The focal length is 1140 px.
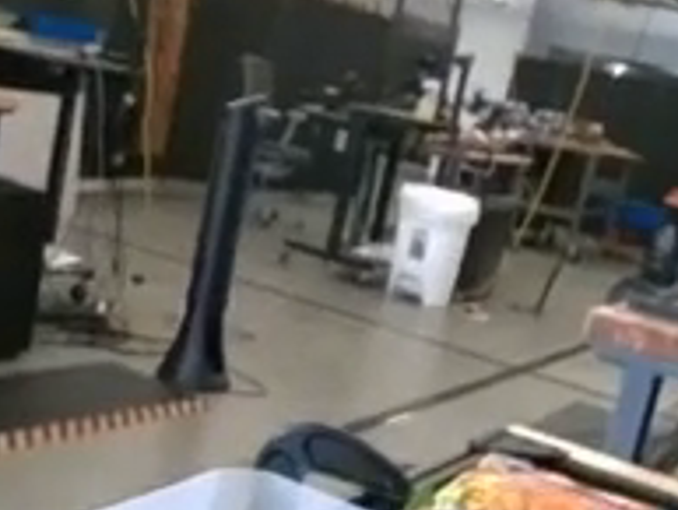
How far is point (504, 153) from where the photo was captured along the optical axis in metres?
5.751

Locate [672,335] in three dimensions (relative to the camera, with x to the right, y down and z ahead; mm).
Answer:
(519, 129, 1774)

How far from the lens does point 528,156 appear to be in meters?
5.772

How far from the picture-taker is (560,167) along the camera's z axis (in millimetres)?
5801

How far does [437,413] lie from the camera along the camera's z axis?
4088 mm

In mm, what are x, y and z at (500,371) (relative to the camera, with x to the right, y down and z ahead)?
(687, 502, 4845)

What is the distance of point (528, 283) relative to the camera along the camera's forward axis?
5.976m

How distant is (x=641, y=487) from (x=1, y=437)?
8.268ft

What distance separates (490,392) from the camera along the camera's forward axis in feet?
14.821

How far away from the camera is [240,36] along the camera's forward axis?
5.830 meters

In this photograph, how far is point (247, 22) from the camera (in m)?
5.819

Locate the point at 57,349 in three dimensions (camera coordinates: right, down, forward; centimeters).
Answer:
(-99.3, 34.0, 400.0)

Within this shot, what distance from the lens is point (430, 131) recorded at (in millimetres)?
5804
